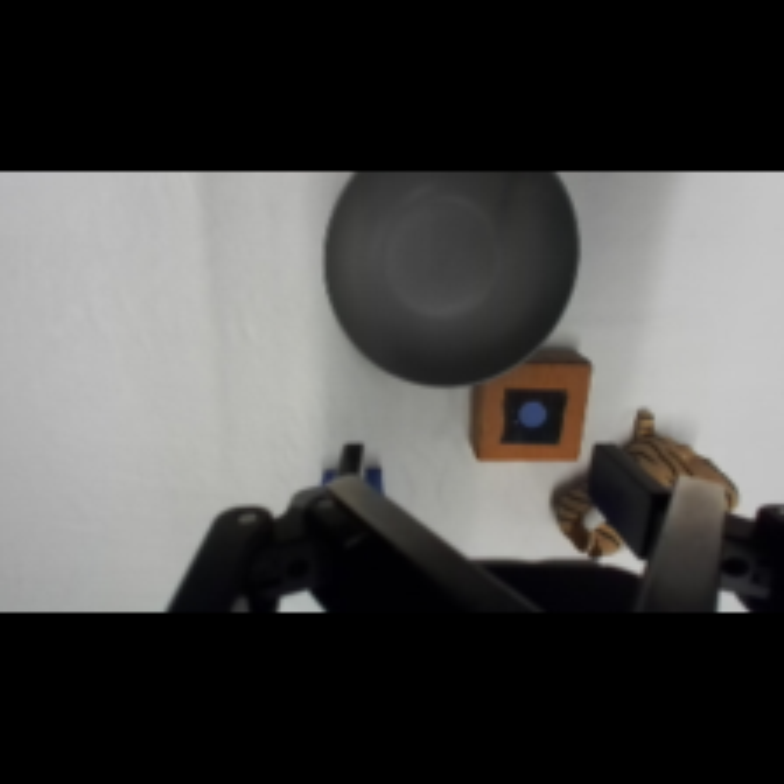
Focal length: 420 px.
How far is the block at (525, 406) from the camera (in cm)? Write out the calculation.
True size ≈ 9.3 cm
Opposite edges: (474, 406), (586, 406)
Size in the image = 586 - 474 = 112 px
Distance from the camera = focal length · true size / size in the image = 420 · 9.3 / 112 = 34.9 cm
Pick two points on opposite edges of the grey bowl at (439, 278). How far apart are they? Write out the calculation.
True size ≈ 17.9 cm
Opposite edges: (327, 280), (572, 280)
Size in the image = 572 - 327 = 245 px
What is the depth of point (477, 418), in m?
0.369
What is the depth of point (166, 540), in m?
0.449
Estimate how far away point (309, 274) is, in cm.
36.2
